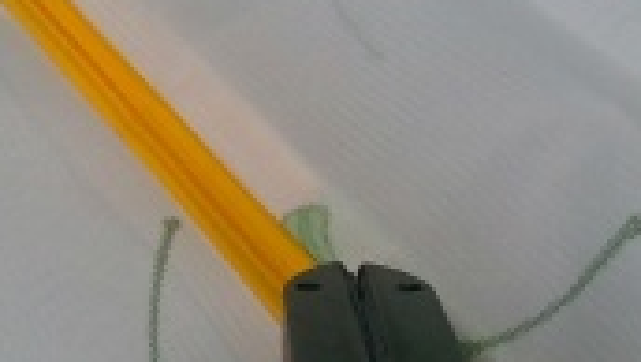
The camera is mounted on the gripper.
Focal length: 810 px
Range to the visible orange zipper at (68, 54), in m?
0.164 meters.

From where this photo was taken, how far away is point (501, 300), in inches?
It's 4.8 inches away.

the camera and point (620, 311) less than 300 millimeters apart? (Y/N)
Y.

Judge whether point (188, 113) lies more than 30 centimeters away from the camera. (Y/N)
N.

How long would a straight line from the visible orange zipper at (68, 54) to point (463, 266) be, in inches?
Estimated: 3.6 inches.

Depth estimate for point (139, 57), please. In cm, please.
Approximately 16.4 centimeters.

